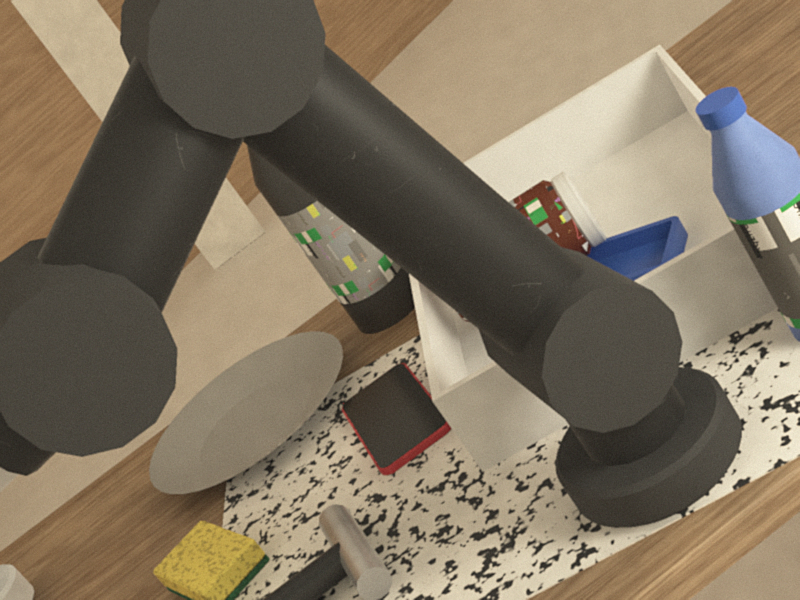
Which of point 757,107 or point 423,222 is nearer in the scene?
point 423,222

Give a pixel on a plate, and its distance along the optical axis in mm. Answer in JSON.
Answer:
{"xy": [245, 412], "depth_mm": 1385}

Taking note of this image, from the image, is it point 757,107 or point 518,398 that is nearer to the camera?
point 518,398

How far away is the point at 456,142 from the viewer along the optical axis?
160.05 inches

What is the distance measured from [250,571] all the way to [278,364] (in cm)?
32.1

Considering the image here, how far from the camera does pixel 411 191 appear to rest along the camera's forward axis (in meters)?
0.811

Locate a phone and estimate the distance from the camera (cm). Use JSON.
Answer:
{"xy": [395, 419], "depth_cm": 119.7}

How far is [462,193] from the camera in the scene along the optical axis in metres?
0.828

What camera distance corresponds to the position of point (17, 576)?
4.325 ft

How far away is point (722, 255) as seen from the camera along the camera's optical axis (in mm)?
1008

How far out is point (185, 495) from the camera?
1.325m

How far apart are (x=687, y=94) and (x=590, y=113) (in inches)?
4.80

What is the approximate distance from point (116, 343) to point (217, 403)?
2.304 feet

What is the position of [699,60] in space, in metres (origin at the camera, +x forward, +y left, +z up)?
(1.468, -0.314, 0.251)

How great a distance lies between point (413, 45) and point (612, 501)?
14.166 feet

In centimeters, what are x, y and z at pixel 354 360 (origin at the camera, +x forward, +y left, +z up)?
(135.5, 4.4, -5.9)

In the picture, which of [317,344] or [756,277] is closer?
[756,277]

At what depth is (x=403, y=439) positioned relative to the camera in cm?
116.2

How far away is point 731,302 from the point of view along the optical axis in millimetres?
1026
